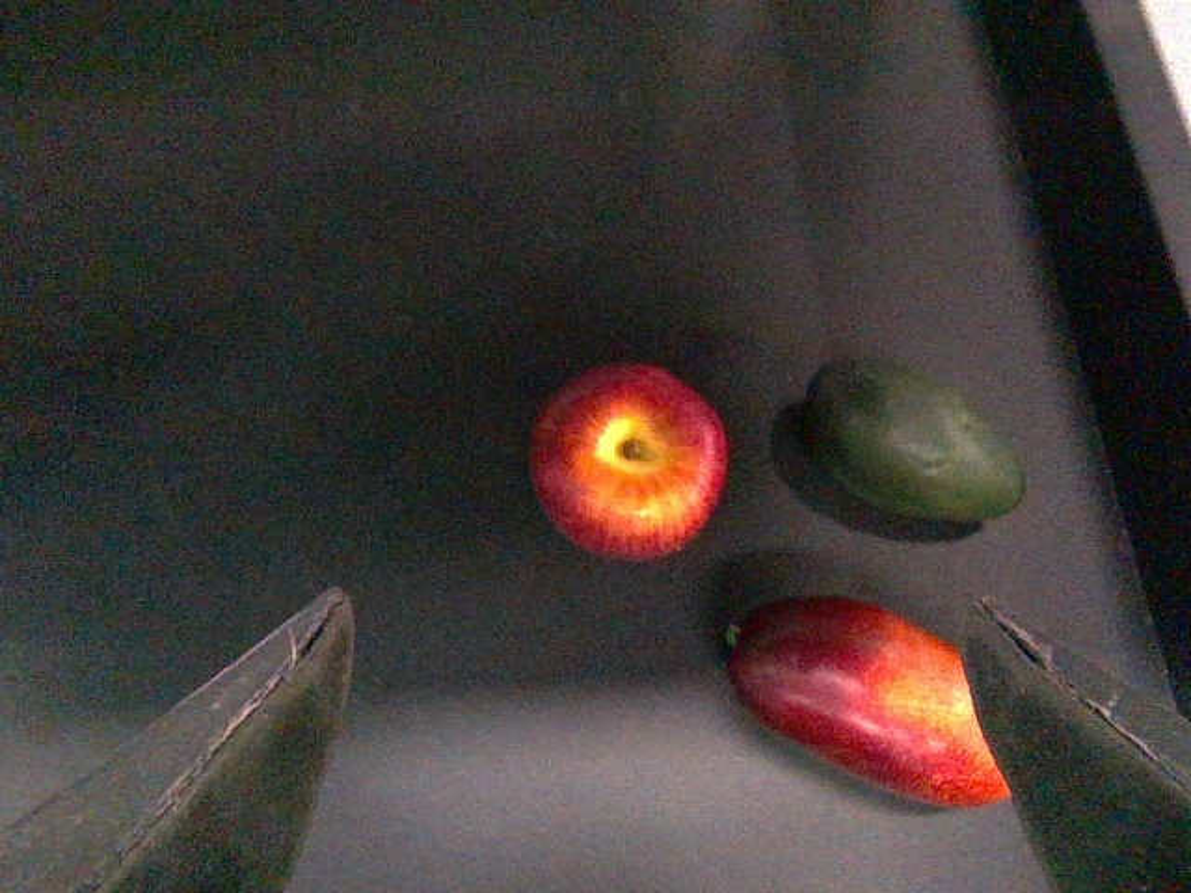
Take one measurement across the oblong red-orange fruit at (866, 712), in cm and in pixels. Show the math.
Actual span ~ 5.8 cm
Edges: (838, 765), (914, 626)
Apparent span = sqrt((914 - 838)**2 + (765 - 626)**2) = 158 px
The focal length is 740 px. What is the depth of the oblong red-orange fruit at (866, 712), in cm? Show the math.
Depth = focal length * actual span / apparent span = 740 * 5.8 / 158 = 27.2 cm
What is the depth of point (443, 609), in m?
0.33
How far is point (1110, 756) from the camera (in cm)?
7.4
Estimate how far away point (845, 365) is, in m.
0.33
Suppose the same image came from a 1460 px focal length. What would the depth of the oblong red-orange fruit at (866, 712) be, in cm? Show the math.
Depth = focal length * actual span / apparent span = 1460 * 5.8 / 158 = 53.6 cm
